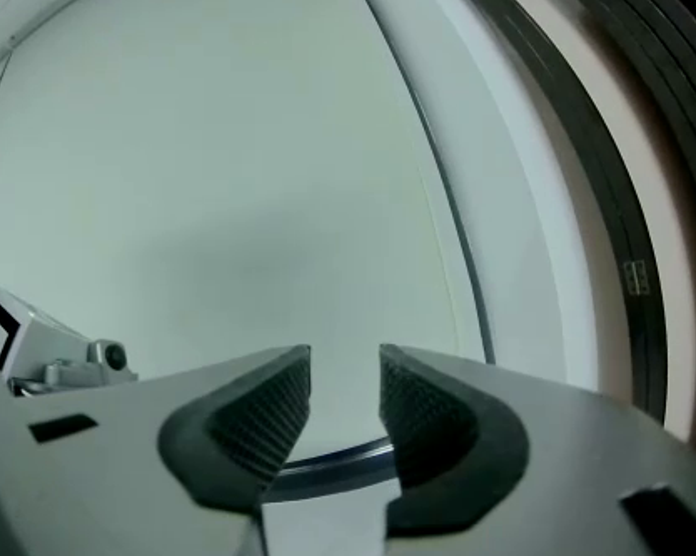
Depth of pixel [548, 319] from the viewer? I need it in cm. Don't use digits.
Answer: forty-one centimetres
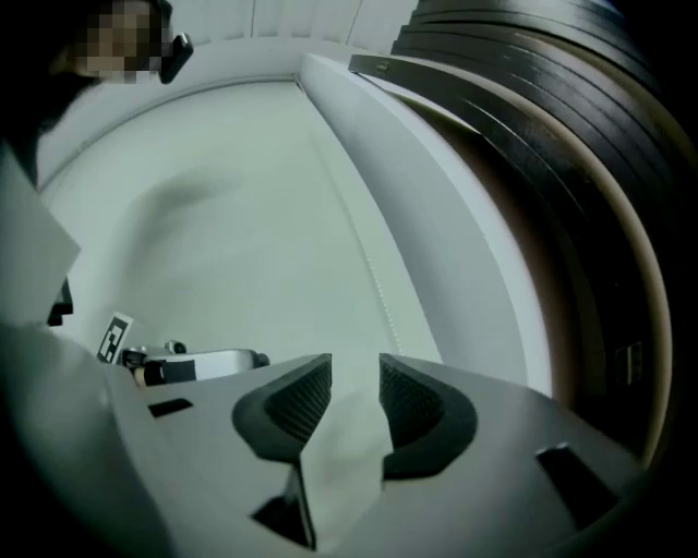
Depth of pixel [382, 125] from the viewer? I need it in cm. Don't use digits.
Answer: twenty-eight centimetres
